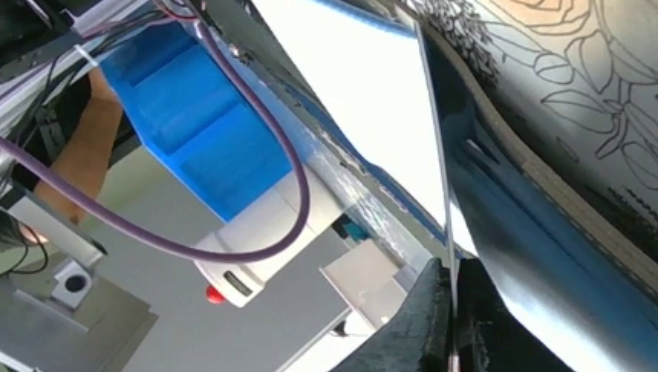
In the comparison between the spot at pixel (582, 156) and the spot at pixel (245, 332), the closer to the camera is the spot at pixel (582, 156).
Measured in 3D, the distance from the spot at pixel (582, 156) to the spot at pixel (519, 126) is 0.018 m.
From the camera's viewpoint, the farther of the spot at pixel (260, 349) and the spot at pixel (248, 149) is the spot at pixel (260, 349).
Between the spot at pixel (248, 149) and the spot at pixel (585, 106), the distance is 0.751 m.
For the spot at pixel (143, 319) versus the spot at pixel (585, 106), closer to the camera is the spot at pixel (585, 106).
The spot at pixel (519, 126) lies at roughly 0.120 m from the camera.
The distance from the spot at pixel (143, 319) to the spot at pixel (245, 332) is 1.380 m.
